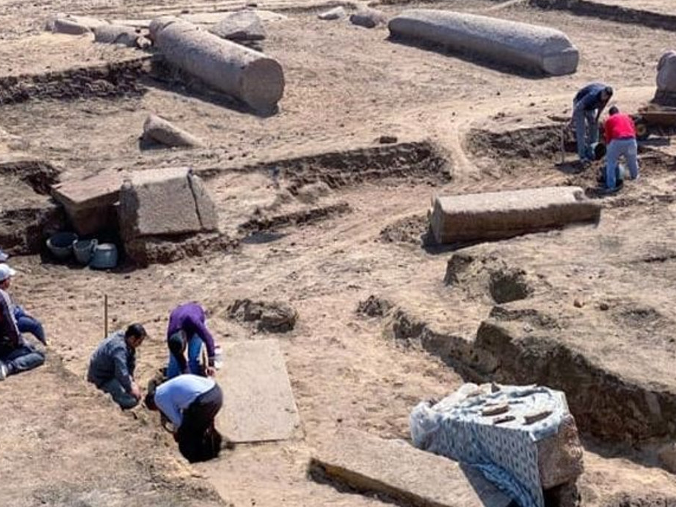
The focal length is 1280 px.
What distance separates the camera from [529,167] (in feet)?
55.0

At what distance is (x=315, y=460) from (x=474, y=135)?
9194mm

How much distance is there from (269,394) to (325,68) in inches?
479

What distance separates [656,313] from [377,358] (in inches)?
95.7

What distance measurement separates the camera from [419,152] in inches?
656

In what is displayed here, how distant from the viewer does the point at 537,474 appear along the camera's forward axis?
25.6ft

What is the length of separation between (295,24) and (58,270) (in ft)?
42.7

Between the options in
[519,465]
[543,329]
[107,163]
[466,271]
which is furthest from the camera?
[107,163]

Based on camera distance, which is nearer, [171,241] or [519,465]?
[519,465]

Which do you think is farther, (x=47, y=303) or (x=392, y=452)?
(x=47, y=303)

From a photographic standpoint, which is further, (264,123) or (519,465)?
(264,123)

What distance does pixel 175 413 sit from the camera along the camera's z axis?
9.19 m

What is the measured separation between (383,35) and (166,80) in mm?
5846

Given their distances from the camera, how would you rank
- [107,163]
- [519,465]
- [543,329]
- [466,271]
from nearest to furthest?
[519,465] < [543,329] < [466,271] < [107,163]

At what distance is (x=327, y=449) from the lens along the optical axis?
8.77 meters

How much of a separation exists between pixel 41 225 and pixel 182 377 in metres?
5.65

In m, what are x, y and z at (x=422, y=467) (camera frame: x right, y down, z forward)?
(0.55, 1.40, 8.33)

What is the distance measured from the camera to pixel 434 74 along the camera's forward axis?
21.3m

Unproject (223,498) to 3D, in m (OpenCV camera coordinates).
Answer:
(-0.72, 1.54, 8.06)

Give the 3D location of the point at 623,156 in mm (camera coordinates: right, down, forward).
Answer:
(3612, -1226, 16039)

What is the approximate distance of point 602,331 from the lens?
9.99m

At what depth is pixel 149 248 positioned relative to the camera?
46.0 feet

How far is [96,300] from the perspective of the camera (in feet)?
43.0
